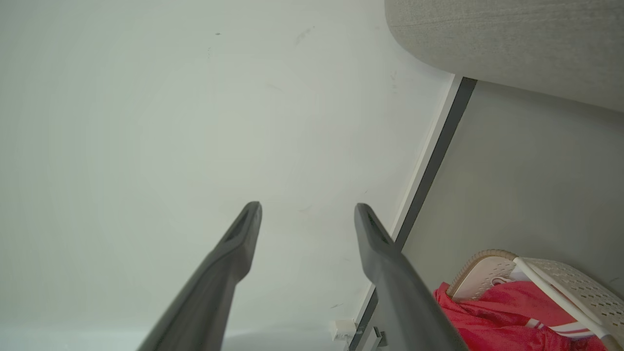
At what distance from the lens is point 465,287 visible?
0.423m

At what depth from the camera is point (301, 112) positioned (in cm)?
55.3

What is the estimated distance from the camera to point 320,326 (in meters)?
1.041

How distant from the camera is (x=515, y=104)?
470 millimetres

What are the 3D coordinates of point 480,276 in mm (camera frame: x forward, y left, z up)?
(410, -299, -145)

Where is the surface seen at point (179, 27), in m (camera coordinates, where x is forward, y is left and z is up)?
(0.437, 0.248, 0.315)

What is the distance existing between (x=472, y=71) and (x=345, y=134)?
331mm

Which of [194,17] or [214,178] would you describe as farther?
[214,178]

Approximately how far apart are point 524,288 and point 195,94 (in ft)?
2.263

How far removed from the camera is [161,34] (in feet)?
1.439

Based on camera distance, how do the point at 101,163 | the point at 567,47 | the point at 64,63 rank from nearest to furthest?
the point at 567,47 < the point at 64,63 < the point at 101,163

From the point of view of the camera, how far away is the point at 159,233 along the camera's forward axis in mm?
669

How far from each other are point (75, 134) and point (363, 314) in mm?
1093

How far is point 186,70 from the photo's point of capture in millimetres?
477

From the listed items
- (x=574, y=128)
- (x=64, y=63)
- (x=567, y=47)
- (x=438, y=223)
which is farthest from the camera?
(x=438, y=223)

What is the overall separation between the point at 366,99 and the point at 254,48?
0.266 m

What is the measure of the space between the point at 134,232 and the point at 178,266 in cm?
16.6

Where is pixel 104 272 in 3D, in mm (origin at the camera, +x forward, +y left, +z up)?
(711, 638, -241)

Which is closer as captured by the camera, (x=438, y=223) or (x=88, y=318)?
(x=438, y=223)

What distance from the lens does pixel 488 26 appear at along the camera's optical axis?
0.192 meters

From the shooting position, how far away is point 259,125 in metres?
0.555

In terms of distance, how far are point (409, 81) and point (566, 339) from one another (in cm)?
53.9

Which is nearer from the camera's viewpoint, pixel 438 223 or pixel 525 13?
pixel 525 13
